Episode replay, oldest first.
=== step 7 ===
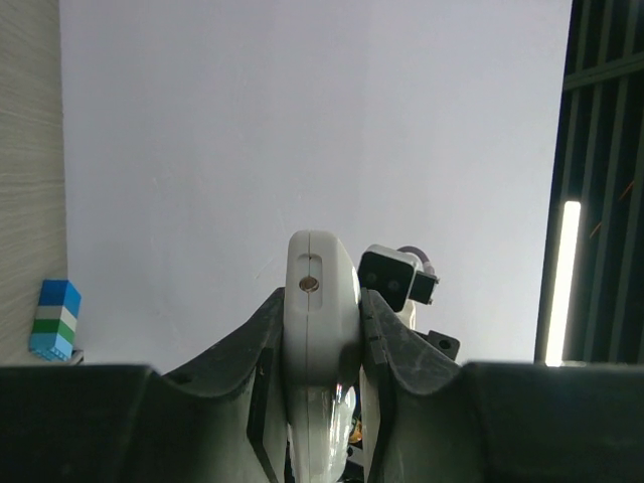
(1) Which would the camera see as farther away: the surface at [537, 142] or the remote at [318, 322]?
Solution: the surface at [537, 142]
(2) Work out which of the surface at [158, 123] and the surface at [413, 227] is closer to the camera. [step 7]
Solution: the surface at [158, 123]
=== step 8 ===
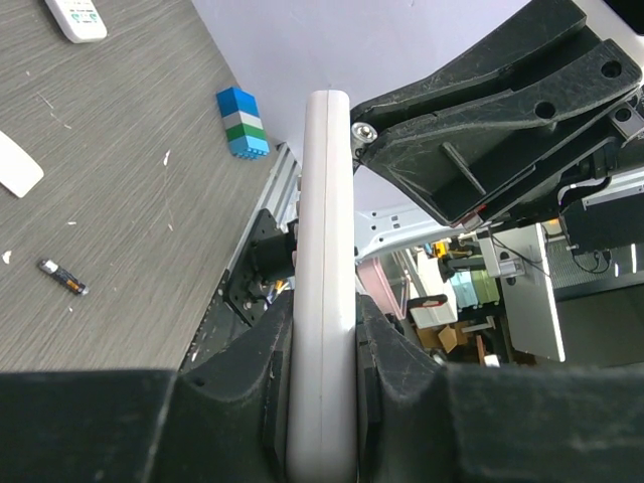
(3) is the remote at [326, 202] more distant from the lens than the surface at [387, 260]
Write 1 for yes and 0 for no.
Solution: 0
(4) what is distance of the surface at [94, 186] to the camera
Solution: 41.8cm
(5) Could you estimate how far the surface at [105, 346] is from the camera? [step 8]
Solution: 38.2cm
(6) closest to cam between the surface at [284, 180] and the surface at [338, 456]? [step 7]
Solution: the surface at [338, 456]
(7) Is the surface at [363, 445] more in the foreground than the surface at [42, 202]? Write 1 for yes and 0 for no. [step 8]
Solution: 1
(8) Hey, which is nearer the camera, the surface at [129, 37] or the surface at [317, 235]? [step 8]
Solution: the surface at [317, 235]
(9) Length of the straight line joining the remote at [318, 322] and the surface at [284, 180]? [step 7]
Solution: 69.0cm
